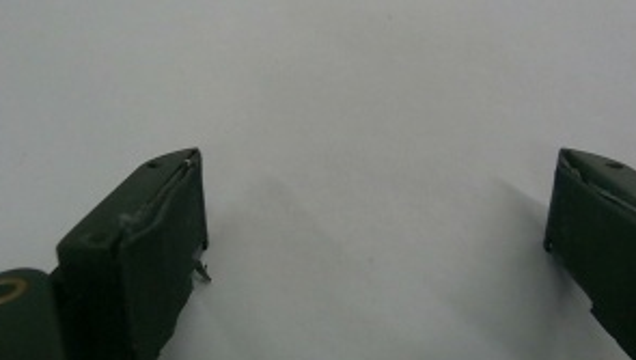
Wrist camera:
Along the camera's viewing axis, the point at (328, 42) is 132 millimetres out.
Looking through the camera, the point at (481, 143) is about 116 millimetres away.
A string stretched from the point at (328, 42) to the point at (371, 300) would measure 72 millimetres.
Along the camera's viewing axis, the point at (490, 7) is 135 millimetres out.
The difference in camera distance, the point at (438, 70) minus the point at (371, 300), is 25 millimetres.
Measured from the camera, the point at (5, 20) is 139 millimetres away.
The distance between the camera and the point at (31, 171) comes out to 118 millimetres.
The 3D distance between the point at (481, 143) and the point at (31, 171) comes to 112 millimetres.
